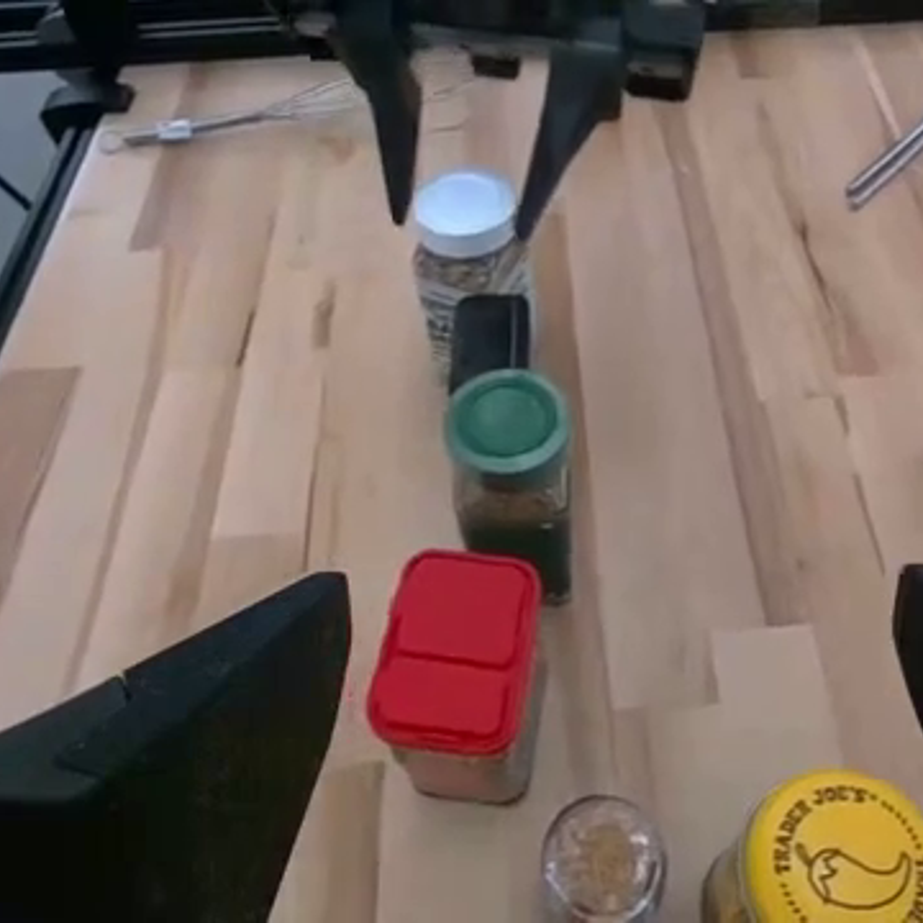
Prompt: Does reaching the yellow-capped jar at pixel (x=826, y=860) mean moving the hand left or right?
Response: right

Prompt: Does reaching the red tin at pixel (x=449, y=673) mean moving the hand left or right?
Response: left

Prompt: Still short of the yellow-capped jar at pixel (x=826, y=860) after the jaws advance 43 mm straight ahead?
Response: yep

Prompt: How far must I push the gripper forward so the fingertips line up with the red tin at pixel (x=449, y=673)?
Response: 0.126 m

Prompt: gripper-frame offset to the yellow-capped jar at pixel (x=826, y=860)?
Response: right by 0.057 m / down by 0.107 m / forward by 0.060 m

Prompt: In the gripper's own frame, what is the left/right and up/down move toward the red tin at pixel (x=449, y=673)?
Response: left by 0.042 m / down by 0.098 m

